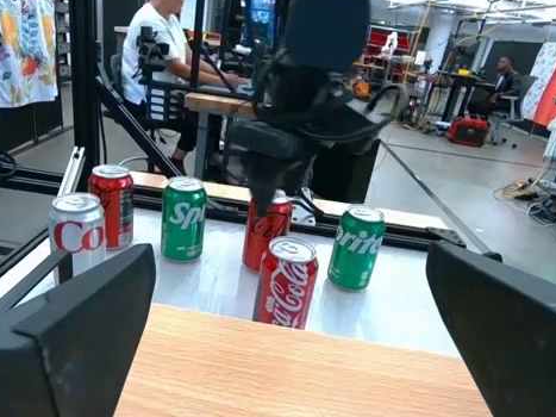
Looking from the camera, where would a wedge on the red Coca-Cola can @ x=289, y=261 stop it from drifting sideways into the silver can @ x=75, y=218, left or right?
left
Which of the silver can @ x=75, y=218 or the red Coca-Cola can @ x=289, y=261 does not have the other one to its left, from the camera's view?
the silver can
